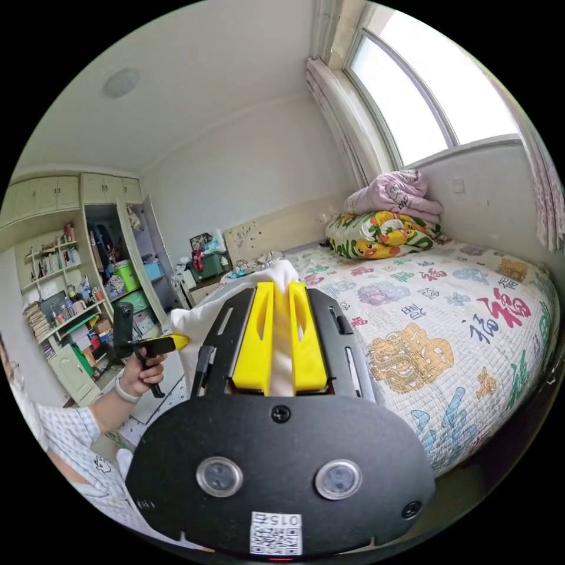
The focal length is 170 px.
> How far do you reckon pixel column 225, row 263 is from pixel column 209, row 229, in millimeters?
680 millimeters
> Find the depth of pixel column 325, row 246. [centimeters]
203.2 centimeters
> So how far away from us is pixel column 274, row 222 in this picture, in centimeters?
239.7 centimeters
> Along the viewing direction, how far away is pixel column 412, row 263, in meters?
0.755 meters
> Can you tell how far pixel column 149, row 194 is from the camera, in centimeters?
228.3 centimeters
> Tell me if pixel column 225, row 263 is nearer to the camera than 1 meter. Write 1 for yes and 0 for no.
0
